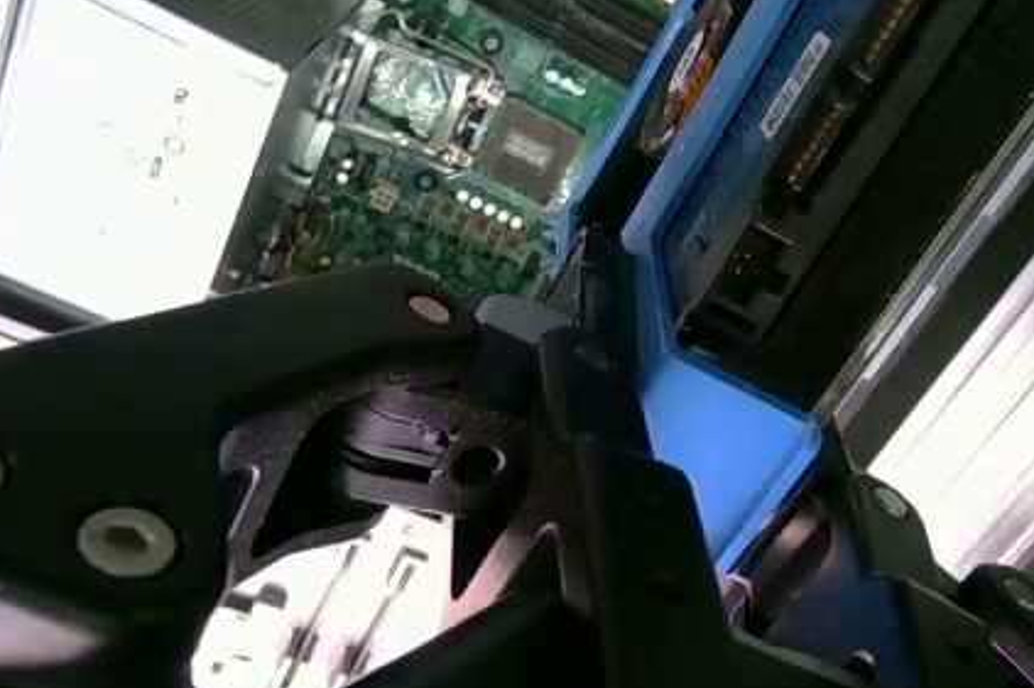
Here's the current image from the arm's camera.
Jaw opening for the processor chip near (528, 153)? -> 4.0 centimetres
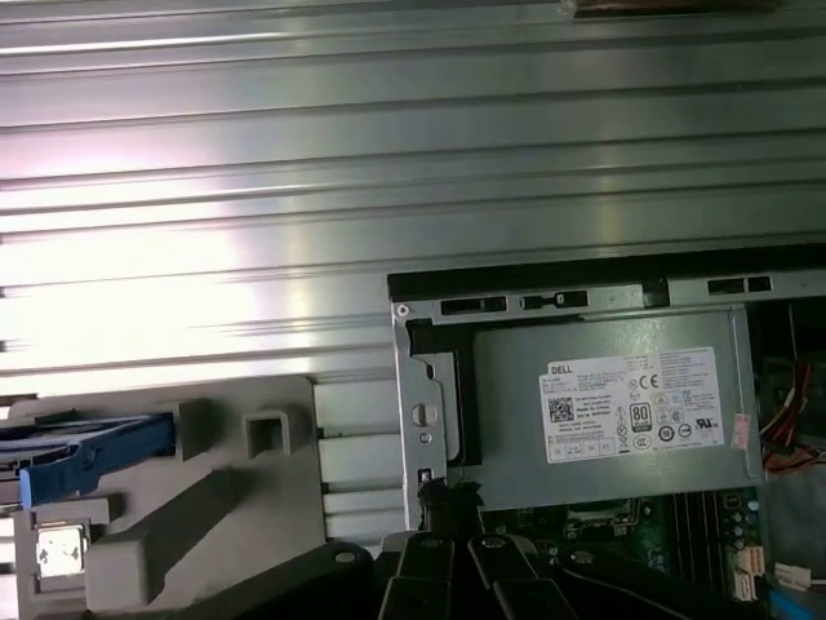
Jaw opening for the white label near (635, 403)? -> 4.1 centimetres
